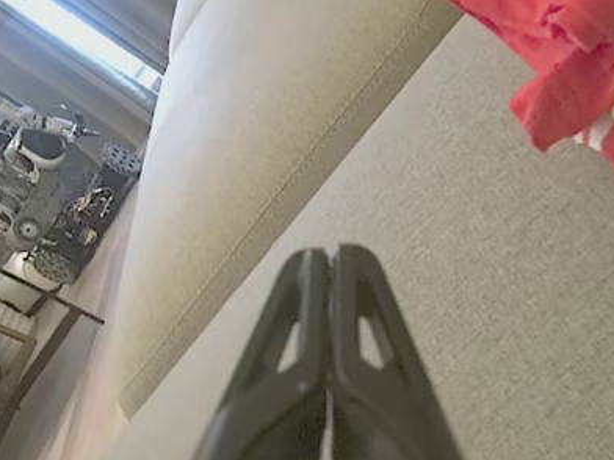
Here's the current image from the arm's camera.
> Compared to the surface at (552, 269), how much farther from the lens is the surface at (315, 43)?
~480 mm
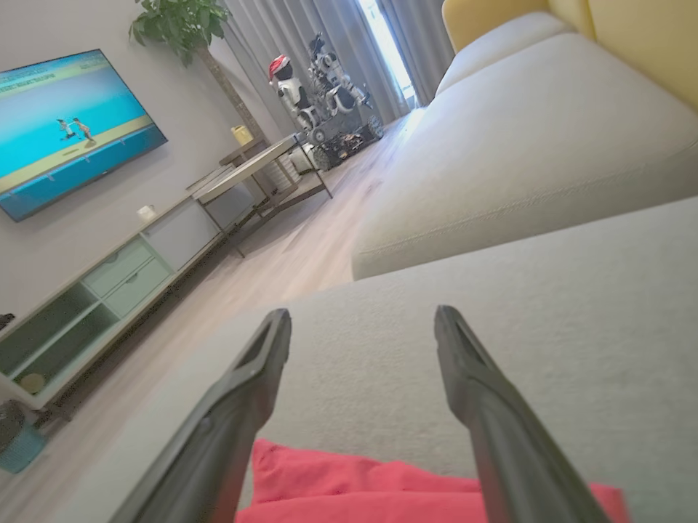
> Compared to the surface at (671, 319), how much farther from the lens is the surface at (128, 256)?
~1919 mm
